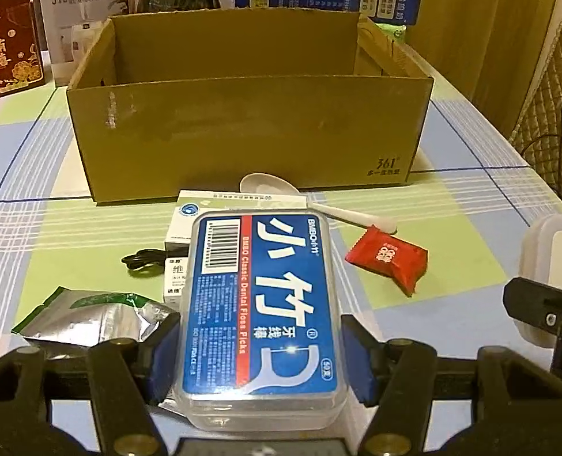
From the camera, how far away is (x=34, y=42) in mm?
536

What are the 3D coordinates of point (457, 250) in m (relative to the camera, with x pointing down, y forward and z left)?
(0.022, 0.401, -0.174)

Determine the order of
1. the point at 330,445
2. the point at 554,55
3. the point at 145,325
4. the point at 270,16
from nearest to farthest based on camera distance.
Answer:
1. the point at 330,445
2. the point at 145,325
3. the point at 270,16
4. the point at 554,55

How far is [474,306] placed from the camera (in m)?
0.35

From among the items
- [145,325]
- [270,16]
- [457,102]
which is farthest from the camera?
[457,102]

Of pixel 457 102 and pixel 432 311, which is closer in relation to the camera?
pixel 432 311

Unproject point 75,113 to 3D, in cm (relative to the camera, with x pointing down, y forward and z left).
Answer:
(-9.9, 33.6, 17.8)

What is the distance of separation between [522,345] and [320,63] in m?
0.43

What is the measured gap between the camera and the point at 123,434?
6.2 centimetres

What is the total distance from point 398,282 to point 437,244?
7.1 cm

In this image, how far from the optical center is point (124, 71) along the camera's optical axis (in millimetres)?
510

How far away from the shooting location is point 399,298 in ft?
1.16

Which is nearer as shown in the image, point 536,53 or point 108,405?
point 108,405

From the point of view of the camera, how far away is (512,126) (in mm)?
1101

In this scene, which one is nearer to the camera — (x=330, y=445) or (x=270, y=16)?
(x=330, y=445)

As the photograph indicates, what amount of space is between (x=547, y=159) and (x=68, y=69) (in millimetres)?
1036

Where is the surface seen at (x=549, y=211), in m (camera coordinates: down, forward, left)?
(-0.019, 0.456, -0.329)

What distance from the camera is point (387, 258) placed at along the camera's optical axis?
0.36 meters

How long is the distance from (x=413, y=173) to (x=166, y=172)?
279 millimetres

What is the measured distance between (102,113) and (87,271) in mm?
139

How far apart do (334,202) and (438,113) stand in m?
0.28

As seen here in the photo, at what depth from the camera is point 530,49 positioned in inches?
36.46

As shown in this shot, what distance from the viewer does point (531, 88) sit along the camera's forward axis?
976 mm
